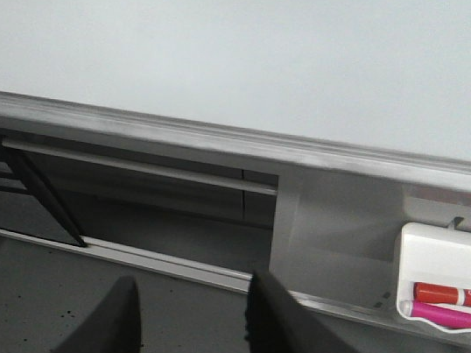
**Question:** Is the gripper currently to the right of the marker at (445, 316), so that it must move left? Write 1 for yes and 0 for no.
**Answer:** 0

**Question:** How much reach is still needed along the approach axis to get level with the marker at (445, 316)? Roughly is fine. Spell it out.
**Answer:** nineteen centimetres

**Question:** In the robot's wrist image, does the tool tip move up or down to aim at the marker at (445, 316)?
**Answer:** down

